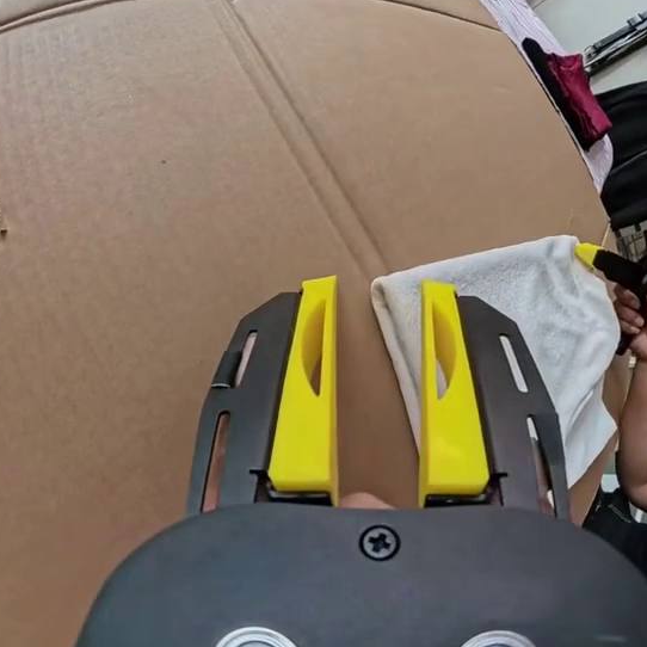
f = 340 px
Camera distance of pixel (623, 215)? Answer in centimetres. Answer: about 142.2 centimetres
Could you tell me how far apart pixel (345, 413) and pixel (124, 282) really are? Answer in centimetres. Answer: about 15.4 centimetres
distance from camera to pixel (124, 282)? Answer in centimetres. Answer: about 16.8 centimetres
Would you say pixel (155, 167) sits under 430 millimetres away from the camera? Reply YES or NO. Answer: YES
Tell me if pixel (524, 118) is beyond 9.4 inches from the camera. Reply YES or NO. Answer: YES
